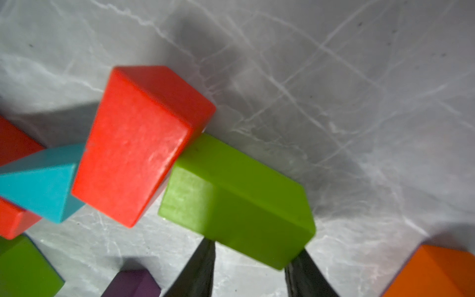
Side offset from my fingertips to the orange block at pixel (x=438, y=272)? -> right 10.5 cm
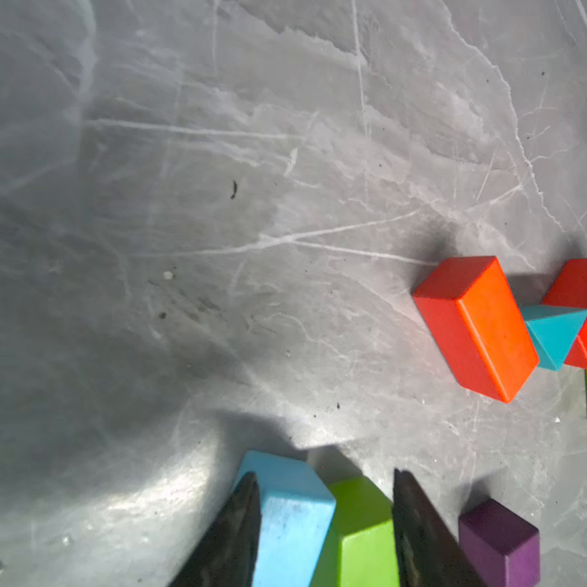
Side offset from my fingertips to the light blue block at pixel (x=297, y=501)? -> left 1.2 cm
